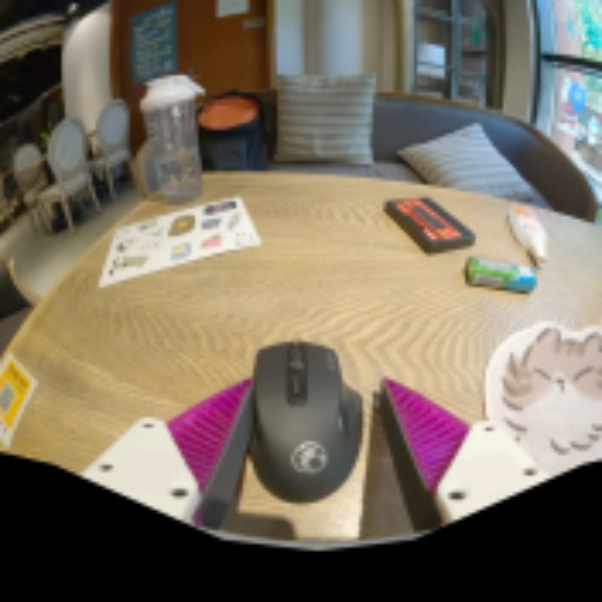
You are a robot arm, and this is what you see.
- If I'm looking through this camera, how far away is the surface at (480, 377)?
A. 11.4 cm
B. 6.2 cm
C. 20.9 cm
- C
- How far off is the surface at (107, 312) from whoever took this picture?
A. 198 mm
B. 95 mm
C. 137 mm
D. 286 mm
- D
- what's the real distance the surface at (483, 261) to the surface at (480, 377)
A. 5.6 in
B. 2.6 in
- A
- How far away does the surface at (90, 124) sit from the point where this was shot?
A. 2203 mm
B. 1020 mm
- A
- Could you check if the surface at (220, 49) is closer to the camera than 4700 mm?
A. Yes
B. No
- A
